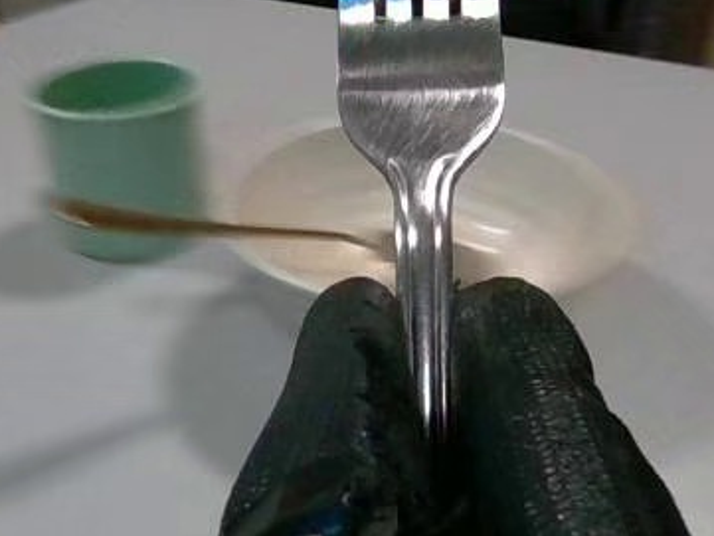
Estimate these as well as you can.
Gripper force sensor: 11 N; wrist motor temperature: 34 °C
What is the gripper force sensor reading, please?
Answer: It reads 11 N.
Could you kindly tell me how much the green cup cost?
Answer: I'm sorry, but I can't tell the cup's price from a photo.
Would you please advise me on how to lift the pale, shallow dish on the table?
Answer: Please lift it slowly and keep it level, so the utensil resting on it doesn't slide off.
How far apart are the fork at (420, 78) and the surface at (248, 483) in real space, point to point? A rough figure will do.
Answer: Taking depth into account, the fork at (420, 78) and the surface at (248, 483) are 0.07 m apart.
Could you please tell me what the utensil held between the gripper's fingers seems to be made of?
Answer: It seems to be made of shiny, silvery metal.
